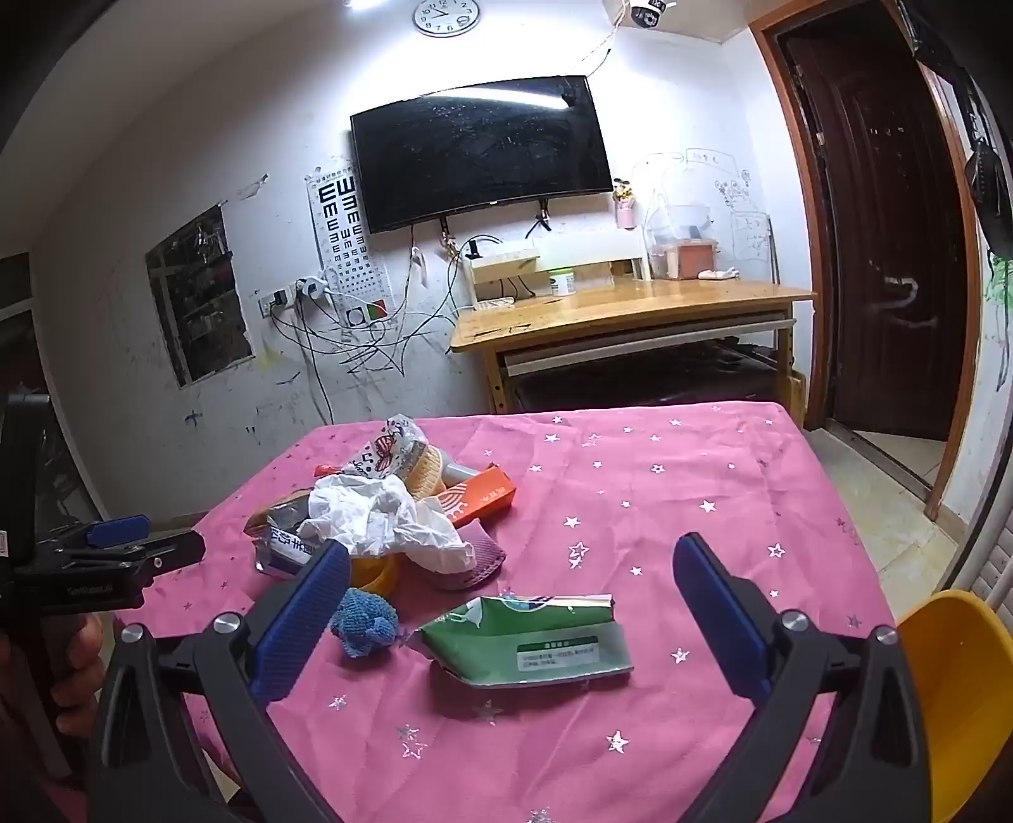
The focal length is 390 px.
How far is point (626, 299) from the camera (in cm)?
107.5
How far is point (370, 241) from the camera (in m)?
1.337
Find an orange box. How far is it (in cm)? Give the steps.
Position in the image: (487, 492)
Opposite edges: (469, 479), (487, 515)
Size in pixels = √((487 - 469)² + (515 - 479)²) = 40 px
Real size ≈ 2.7 cm
Distance from the camera = focal length × real size / size in pixels = 390 × 2.7 / 40 = 26.3 cm
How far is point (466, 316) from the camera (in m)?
1.289
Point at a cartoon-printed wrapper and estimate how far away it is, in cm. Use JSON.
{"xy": [511, 641], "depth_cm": 14.4}
